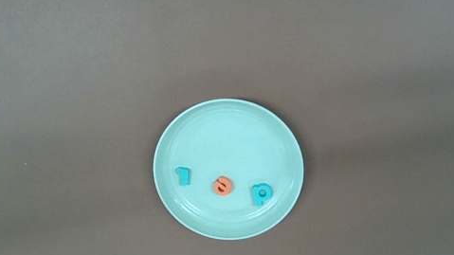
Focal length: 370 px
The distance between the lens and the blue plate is 501 mm.
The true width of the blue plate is 198 mm.
